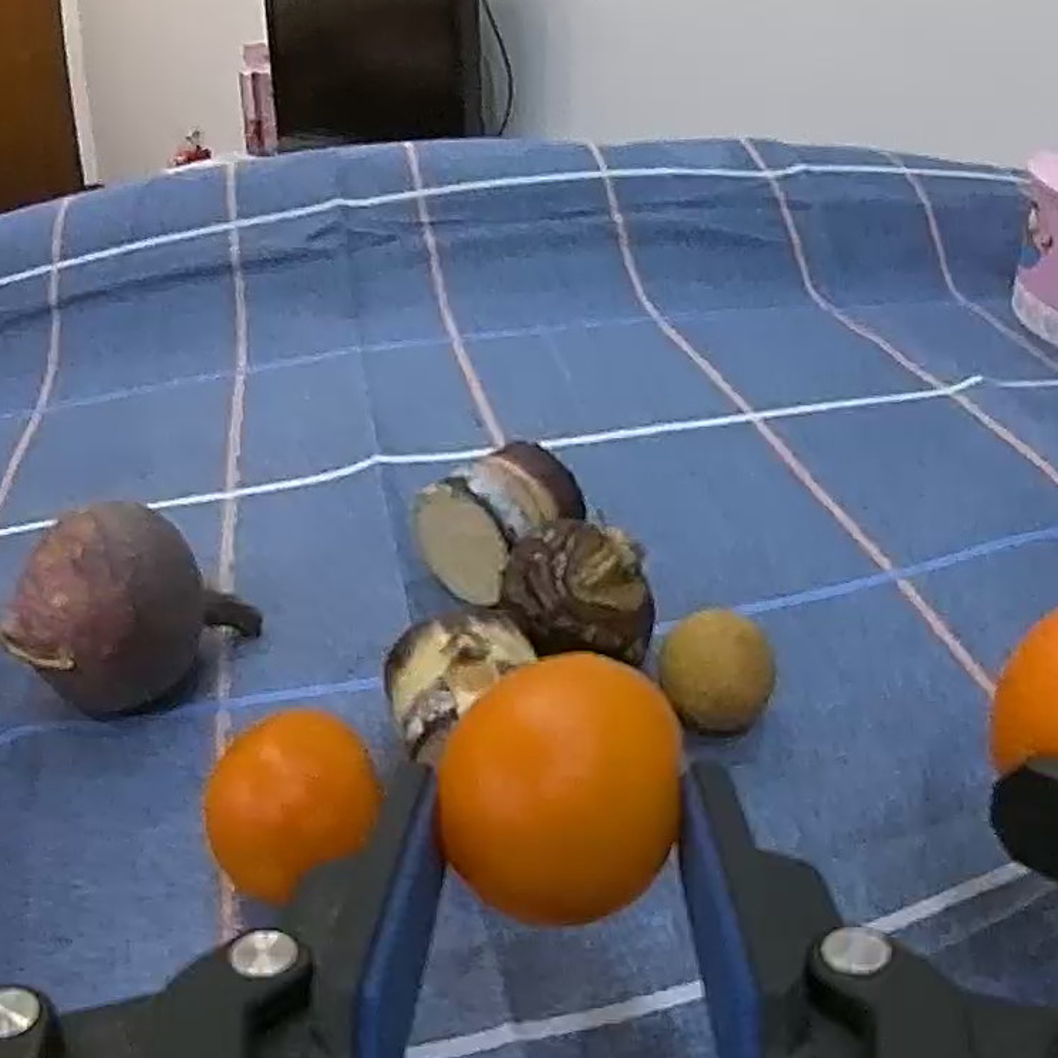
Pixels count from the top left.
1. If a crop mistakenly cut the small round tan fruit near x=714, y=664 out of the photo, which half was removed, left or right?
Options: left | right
right
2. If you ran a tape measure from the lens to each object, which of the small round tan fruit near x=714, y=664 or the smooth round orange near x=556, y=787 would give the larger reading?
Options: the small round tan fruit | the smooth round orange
the small round tan fruit
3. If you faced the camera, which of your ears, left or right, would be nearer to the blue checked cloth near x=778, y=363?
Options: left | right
left
